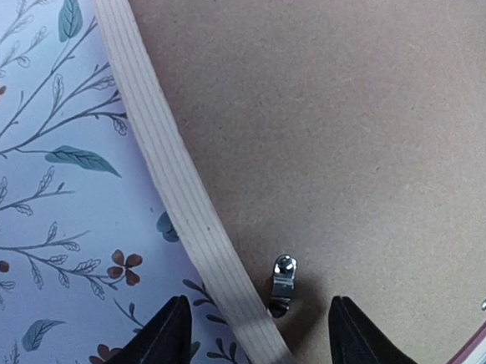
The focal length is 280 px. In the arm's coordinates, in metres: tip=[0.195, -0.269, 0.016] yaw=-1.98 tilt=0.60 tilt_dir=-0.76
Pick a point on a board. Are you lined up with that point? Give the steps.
Board: pixel (346, 121)
Spot straight below the gripper: (260, 311)
Error right in the picture ~ 0.039 m
Error up in the picture ~ 0.074 m
Picture right, in the arm's axes = (cos(yaw), sin(yaw)) = (cos(-1.98), sin(-1.98)) = (-0.398, -0.917)
Picture up, in the arm's axes = (-sin(yaw), cos(yaw)) = (0.917, -0.398)
Move = error right * picture right + error up * picture up = 0.039 * (-0.398, -0.917) + 0.074 * (0.917, -0.398) = (0.052, -0.065) m
Goal = tip + move = (0.195, -0.269) + (0.052, -0.065) = (0.247, -0.334) m
Length of the move = sqrt(0.052**2 + (-0.065)**2) = 0.083 m
Lined up (within 0.02 m)? 0.083 >= 0.02, so no
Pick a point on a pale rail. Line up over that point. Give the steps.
Pale rail: pixel (162, 146)
Spot straight below the gripper: (260, 311)
Error right in the picture ~ -0.034 m
Error up in the picture ~ 0.057 m
Picture right, in the arm's axes = (cos(yaw), sin(yaw)) = (cos(-1.98), sin(-1.98)) = (-0.398, -0.917)
Picture up, in the arm's axes = (-sin(yaw), cos(yaw)) = (0.917, -0.398)
Move = error right * picture right + error up * picture up = -0.034 * (-0.398, -0.917) + 0.057 * (0.917, -0.398) = (0.066, 0.008) m
Goal = tip + move = (0.195, -0.269) + (0.066, 0.008) = (0.261, -0.261) m
Length of the move = sqrt(0.066**2 + 0.008**2) = 0.066 m
Lined up already (within 0.02 m)? 0.066 >= 0.02, so no
